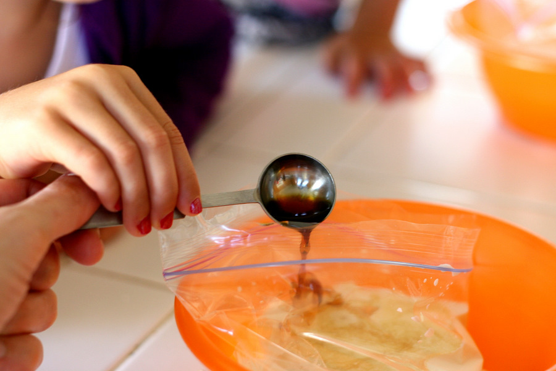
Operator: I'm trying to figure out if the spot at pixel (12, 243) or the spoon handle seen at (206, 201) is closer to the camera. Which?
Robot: the spot at pixel (12, 243)
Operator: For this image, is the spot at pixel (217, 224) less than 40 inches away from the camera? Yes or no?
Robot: yes
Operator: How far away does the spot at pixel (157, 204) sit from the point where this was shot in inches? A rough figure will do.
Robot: approximately 17 inches
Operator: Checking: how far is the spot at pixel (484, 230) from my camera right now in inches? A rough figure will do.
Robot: approximately 20 inches
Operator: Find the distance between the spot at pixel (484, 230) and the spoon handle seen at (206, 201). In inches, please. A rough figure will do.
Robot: approximately 6 inches
